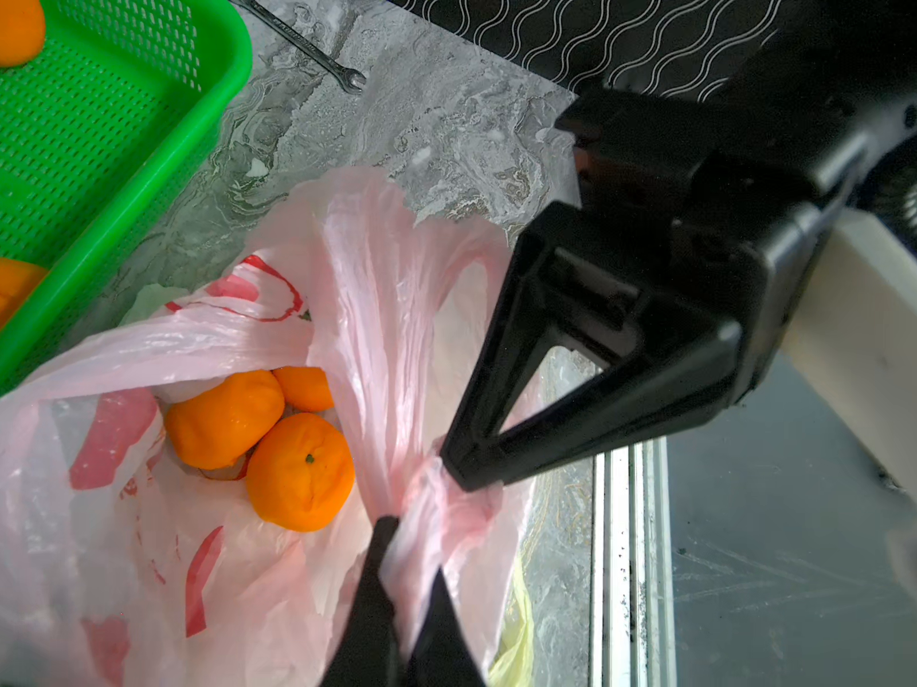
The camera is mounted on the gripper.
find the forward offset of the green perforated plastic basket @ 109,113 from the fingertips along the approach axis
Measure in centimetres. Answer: 32.7 centimetres
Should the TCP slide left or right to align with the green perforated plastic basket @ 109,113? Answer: Left
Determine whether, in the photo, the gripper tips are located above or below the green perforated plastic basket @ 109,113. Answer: Below
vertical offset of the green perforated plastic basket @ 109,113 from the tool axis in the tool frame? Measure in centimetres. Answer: 9.1 centimetres up
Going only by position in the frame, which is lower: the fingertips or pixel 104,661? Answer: Pixel 104,661
